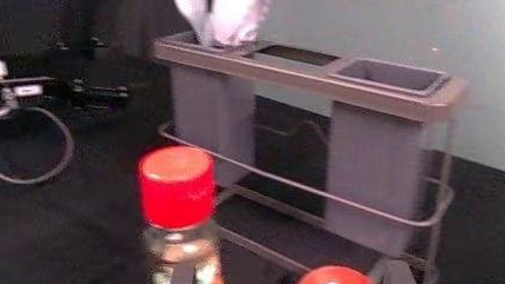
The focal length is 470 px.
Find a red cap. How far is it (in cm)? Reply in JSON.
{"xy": [177, 176], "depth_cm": 18.9}
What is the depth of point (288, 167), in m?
0.516
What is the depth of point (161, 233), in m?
0.198
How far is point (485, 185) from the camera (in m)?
0.482
